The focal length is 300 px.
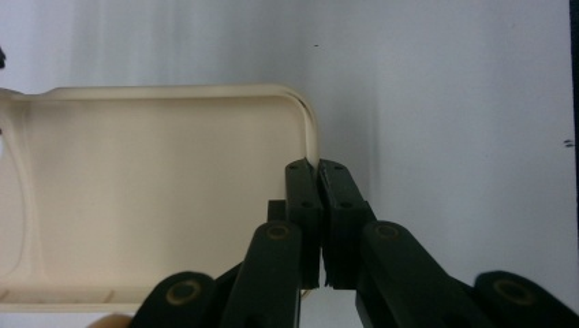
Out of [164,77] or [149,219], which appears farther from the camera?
[164,77]

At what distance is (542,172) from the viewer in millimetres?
118

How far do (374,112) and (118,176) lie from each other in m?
0.124

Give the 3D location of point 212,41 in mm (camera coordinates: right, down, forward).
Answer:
(-47, -75, 180)

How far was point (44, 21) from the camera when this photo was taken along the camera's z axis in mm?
241

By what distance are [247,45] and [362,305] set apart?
148 millimetres

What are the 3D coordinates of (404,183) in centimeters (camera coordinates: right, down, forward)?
(5.3, 0.9, 13.6)

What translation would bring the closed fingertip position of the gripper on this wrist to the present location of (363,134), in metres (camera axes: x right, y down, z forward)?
(0.027, -0.022, 0.031)

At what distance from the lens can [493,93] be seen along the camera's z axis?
0.412 feet

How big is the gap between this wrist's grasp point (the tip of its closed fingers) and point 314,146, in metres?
0.014

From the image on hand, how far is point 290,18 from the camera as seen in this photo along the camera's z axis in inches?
6.34

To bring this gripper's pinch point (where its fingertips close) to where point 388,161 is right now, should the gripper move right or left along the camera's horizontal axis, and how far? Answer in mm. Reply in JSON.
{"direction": "right", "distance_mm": 37}

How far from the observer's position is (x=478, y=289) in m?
0.055

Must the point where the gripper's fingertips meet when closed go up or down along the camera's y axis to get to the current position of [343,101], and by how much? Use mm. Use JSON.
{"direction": "up", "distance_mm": 39}

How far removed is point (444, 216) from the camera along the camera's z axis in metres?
0.130

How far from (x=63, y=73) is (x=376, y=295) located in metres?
0.275

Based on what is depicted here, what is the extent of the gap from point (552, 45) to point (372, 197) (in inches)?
3.73

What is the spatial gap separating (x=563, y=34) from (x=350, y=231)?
12.4 cm

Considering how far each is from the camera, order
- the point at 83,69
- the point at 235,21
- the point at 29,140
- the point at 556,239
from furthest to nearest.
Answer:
the point at 83,69
the point at 235,21
the point at 29,140
the point at 556,239

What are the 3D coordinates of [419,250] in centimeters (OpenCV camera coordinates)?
(2.7, 1.8, 6.2)

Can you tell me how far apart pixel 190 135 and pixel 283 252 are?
0.275 ft

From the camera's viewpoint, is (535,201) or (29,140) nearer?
(535,201)

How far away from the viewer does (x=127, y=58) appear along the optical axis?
0.205 meters

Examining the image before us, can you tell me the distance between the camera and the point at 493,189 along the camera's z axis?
0.124m

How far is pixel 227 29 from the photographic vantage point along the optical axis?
0.176 m

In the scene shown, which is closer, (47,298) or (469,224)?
(469,224)

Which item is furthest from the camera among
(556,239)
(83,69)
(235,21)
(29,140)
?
(83,69)
